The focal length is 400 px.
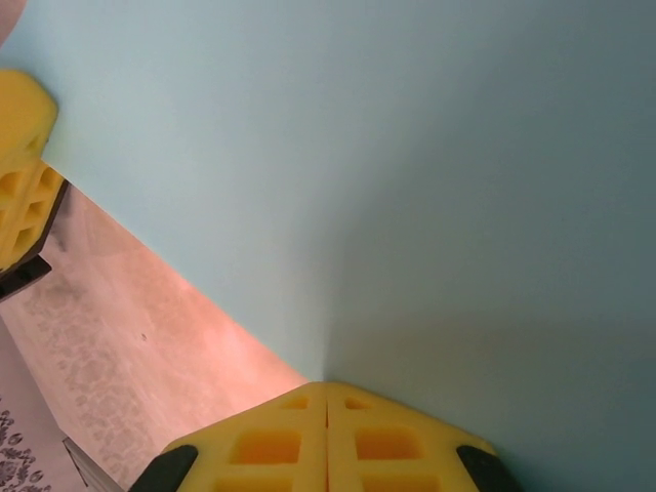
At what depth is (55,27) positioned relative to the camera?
0.101m

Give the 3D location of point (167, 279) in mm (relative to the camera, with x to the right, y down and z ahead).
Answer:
(-52, 9, 130)

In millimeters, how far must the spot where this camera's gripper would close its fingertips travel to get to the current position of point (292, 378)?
14

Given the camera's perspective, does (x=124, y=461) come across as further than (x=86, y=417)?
No

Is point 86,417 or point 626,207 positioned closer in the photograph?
point 626,207

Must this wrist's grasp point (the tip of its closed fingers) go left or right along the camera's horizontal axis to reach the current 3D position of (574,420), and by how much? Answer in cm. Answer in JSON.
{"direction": "right", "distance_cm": 3.5}

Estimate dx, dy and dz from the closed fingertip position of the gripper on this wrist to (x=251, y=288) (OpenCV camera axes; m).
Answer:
(-0.019, -0.026, 0.002)

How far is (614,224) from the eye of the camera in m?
0.047

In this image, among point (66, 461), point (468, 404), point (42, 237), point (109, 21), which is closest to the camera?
point (468, 404)

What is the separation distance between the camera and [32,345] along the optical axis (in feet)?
1.265

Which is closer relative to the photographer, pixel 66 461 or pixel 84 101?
pixel 84 101

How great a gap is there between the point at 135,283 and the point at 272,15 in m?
0.116

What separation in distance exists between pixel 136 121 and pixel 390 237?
0.230 feet

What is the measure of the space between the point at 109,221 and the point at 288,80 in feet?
0.348

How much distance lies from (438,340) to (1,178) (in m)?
0.117

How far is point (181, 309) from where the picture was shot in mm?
131

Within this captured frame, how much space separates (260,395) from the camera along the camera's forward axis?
0.387ft

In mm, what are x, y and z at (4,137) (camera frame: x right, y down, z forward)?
(-77, -27, 94)

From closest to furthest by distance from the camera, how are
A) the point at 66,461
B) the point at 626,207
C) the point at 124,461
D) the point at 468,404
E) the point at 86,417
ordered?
the point at 626,207 < the point at 468,404 < the point at 124,461 < the point at 86,417 < the point at 66,461

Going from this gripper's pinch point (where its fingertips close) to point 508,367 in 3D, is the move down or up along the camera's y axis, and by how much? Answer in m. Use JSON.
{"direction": "up", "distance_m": 0.017}

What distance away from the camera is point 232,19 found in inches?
2.82

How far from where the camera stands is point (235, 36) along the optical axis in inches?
2.85

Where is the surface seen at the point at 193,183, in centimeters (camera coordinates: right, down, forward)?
(-3.1, -1.5, 9.3)

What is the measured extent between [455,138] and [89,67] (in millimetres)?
92

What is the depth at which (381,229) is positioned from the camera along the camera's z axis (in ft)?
0.223

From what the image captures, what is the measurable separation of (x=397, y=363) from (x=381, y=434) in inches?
0.51

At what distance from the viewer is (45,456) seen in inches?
20.16
